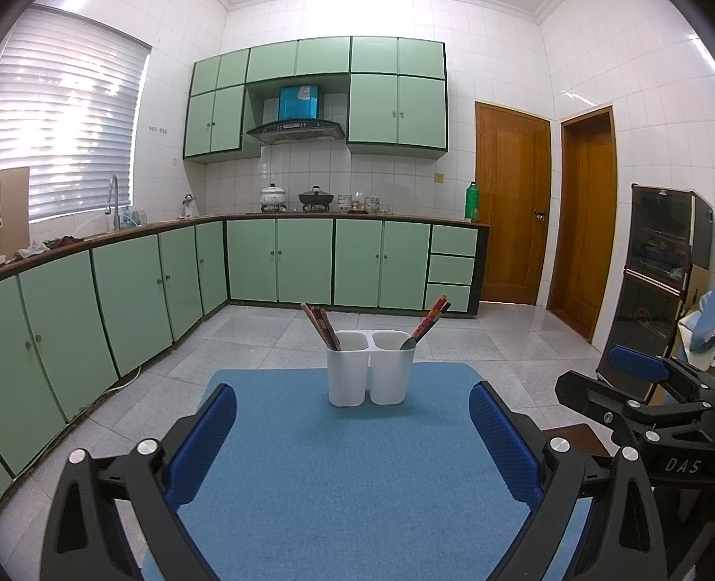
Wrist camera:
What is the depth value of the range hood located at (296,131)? 81.5 inches from the camera.
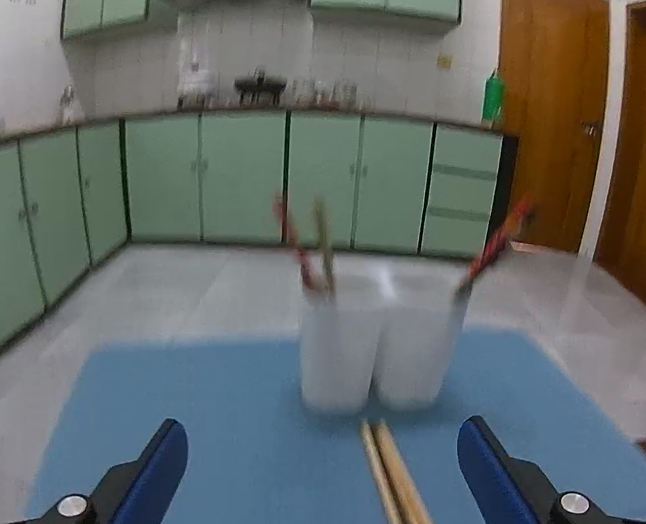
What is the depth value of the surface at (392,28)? 85.4 inches from the camera.
